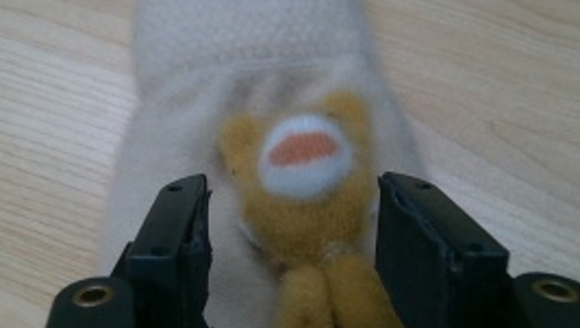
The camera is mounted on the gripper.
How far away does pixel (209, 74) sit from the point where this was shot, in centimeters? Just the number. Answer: 13.8
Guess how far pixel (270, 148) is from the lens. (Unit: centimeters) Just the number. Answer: 11.3
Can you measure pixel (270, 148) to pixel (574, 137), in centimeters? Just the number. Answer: 9.9
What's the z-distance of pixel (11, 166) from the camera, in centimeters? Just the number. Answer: 14.0
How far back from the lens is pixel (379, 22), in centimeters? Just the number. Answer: 16.8
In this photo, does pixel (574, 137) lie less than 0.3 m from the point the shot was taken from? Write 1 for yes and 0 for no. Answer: 1
